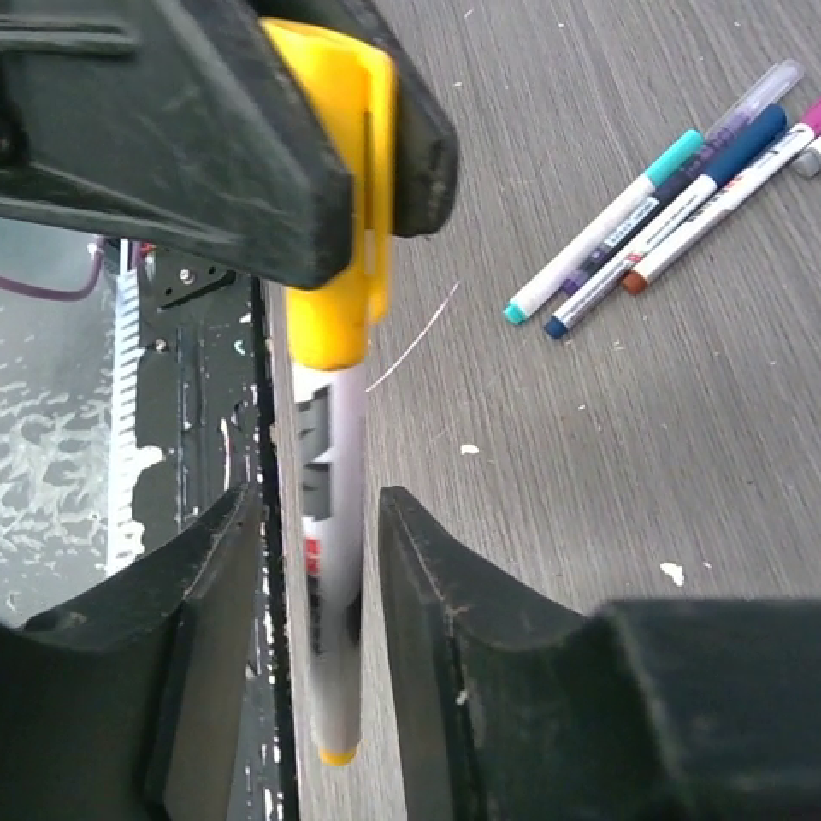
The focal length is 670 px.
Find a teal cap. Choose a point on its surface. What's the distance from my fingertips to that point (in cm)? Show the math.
Where the fingertips would meet: at (317, 498), depth ≈ 14.9 cm
Teal cap: at (688, 144), depth ≈ 31.6 cm
Ahead = object depth - fingertip depth = 31.6 - 14.9 = 16.7 cm
Right of the fingertips ≈ 17.4 cm
Down from the fingertips ≈ -14.8 cm
Distance = sqrt(ahead^2 + right^2 + down^2) = sqrt(16.7^2 + 17.4^2 + (-14.8)^2) = 28.3 cm
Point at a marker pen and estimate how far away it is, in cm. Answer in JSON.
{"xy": [784, 76], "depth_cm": 30.5}
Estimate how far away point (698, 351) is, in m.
0.29
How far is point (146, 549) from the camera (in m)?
0.43
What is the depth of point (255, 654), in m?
0.10
